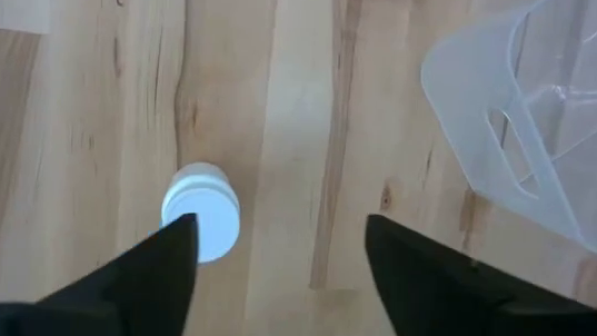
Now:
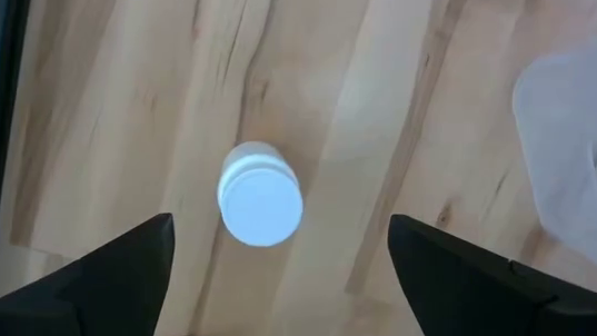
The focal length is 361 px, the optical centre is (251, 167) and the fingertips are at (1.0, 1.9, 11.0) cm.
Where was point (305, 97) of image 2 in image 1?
[235, 112]
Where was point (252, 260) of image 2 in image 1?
[213, 275]
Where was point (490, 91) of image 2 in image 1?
[401, 79]
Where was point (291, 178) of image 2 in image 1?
[226, 193]
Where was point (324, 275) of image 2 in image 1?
[286, 275]
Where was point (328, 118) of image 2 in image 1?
[260, 127]
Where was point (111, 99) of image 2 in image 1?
[48, 148]
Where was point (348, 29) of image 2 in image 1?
[262, 42]
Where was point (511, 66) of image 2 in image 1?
[414, 55]
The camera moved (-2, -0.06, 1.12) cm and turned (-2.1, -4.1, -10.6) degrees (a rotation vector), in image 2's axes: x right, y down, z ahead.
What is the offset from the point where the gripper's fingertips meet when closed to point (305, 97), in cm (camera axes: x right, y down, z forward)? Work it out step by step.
Same point in image 1: (235, 112)
Lens distortion: small
Without the rotation = (235, 112) rotated by (2.1, 4.1, 10.6) degrees = (272, 99)
Shift in x = 272 - 305 = -33 px
Pixels from centre = 272 - 251 = 21 px
Depth = (focal length * move right - pixels from centre * move ahead) / shift = (361 * (-2) - 21 * 1.12) / (-33) = (-722 - 23.52) / (-33) = -745.52 / (-33) = 22.6 cm
Right of the camera = (x - centre x) * depth / focal length = (305 - 251) * 22.6 / 361 = 3.4 cm
Down from the camera = (y - centre y) * depth / focal length = (97 - 167) * 22.6 / 361 = -4.4 cm
Offset = (right, down, depth) - fingertips = (3.4, -4.4, 22.6) - (1.0, 1.9, 11.0) = (2.4, -6.3, 11.6) cm
Between the fingers? no
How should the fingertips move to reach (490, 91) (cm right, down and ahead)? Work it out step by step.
Same point in image 1: (401, 79)
Lens distortion: small
Without the rotation = (401, 79) rotated by (2.1, 4.1, 10.6) degrees = (449, 95)
Shift in x = 449 - 490 = -41 px
Pixels from centre = 449 - 251 = 198 px
Depth = (focal length * move right - pixels from centre * move ahead) / shift = (361 * (-2) - 198 * 1.12) / (-41) = (-722 - 221.76) / (-41) = -943.76 / (-41) = 23.0 cm
Right of the camera ≈ 15.5 cm
Down from the camera ≈ -4.9 cm
Offset = (right, down, depth) - fingertips = (15.5, -4.9, 23.0) - (1.0, 1.9, 11.0) = (14.5, -6.8, 12.0) cm
Between the fingers? no
